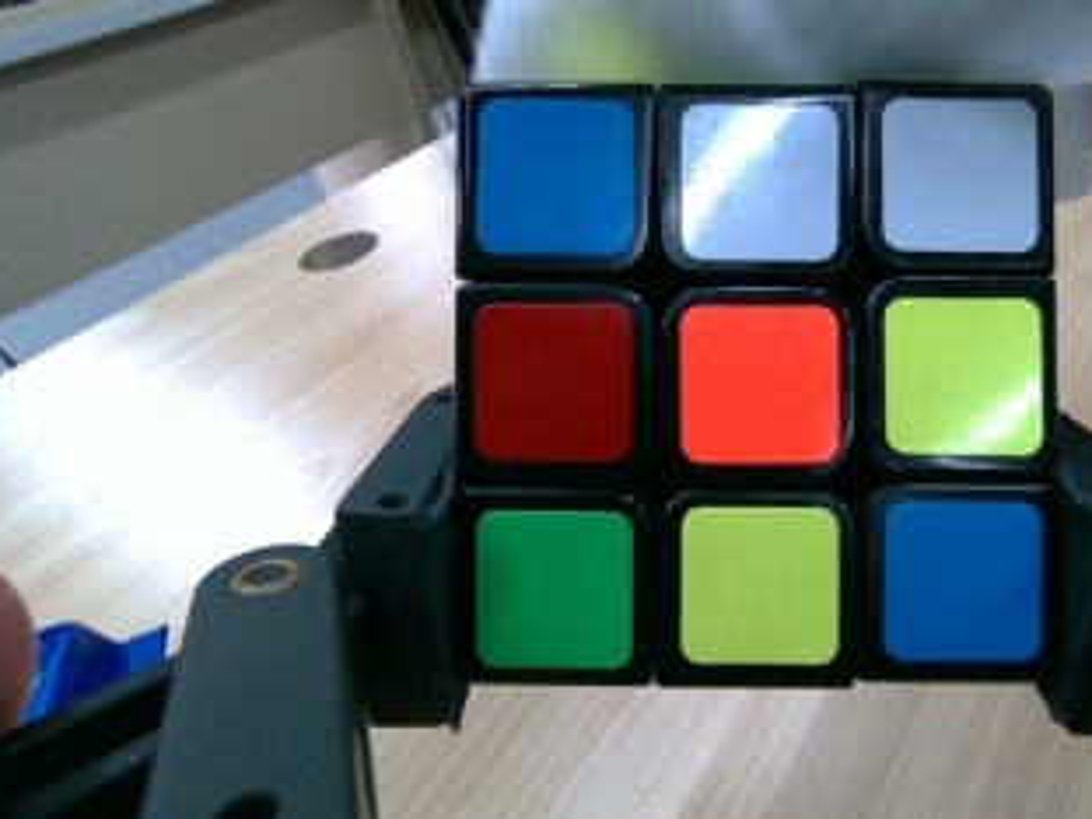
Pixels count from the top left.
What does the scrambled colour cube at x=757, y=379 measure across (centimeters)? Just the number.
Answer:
6.3
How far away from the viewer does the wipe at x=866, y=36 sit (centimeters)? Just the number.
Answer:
7.9
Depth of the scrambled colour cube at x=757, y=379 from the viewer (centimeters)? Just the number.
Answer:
8.0
